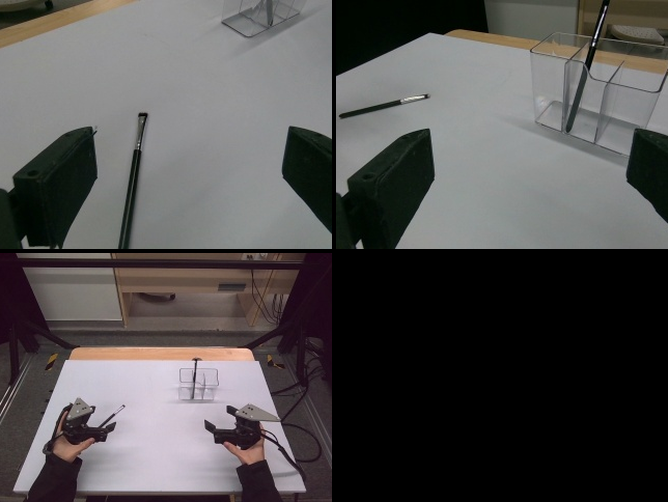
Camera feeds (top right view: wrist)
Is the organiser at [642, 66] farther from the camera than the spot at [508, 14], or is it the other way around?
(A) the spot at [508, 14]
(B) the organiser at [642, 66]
A
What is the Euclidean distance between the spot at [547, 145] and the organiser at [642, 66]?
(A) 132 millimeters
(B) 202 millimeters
A
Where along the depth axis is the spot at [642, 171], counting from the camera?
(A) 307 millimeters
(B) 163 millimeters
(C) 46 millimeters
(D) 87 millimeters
D
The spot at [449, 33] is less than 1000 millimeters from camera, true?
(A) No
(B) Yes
B
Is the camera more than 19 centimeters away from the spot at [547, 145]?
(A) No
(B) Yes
B
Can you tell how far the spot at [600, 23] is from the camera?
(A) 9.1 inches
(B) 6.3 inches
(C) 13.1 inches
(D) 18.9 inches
A
